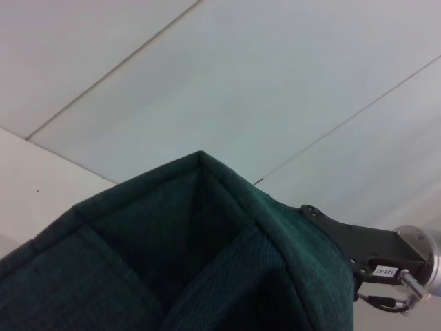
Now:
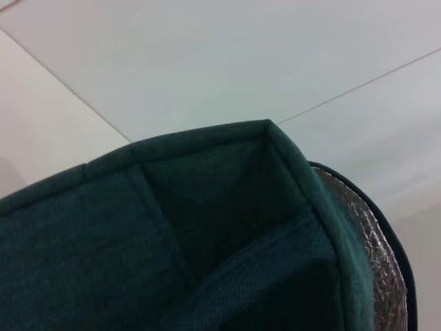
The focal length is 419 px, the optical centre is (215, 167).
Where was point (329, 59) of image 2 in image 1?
[319, 101]
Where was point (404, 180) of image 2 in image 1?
[428, 182]
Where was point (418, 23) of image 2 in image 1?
[394, 55]
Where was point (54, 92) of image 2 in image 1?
[91, 182]
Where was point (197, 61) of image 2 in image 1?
[203, 130]
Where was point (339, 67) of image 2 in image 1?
[331, 105]
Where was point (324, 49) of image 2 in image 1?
[312, 95]
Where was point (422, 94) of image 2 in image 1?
[419, 107]
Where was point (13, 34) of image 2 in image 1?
[51, 146]
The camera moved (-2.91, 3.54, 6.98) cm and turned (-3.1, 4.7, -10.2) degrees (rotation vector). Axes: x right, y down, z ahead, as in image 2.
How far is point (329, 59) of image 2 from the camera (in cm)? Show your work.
In image 1: (319, 101)
Lens distortion: small
Without the rotation = (319, 101) rotated by (3.1, -4.7, 10.2) degrees = (296, 95)
Parallax in y = 95 - 59 = 36 px
Pixels from centre = 95 - 167 = -72 px
Depth = (focal length × move down - pixels from centre × move ahead) / parallax = (419 × 3.54 - (-72) × 6.98) / 36 = (1483.26 - (-502.56)) / 36 = 1985.82 / 36 = 55.2 cm
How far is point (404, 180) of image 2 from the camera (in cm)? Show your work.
In image 1: (428, 182)
Lens distortion: small
Without the rotation = (428, 182) rotated by (3.1, -4.7, 10.2) degrees = (382, 192)
Parallax in x = 382 - 404 = -22 px
Pixels from centre = 382 - 215 = 167 px
Depth = (focal length × move right - pixels from centre × move ahead) / parallax = (419 × (-2.91) - 167 × 6.98) / (-22) = (-1219.29 - 1165.66) / (-22) = -2384.95 / (-22) = 108.4 cm
